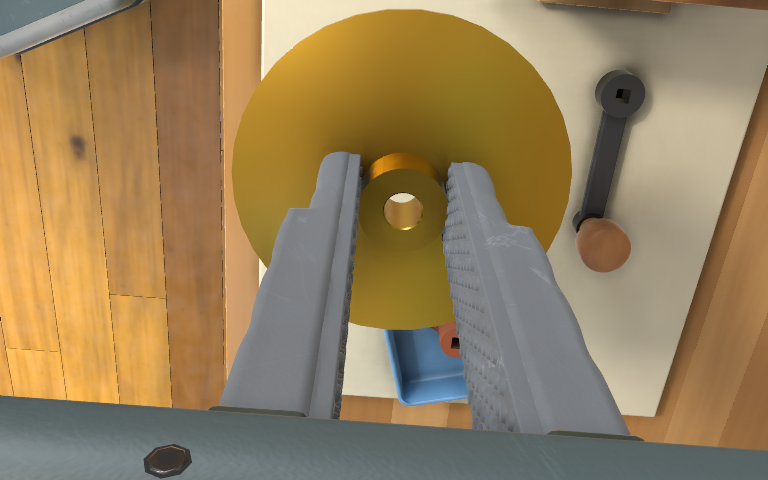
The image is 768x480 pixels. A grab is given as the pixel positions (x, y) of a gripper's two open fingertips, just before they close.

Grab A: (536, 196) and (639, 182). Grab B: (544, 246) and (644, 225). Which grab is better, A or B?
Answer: B

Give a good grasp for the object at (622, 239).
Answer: [[556, 253], [631, 208]]

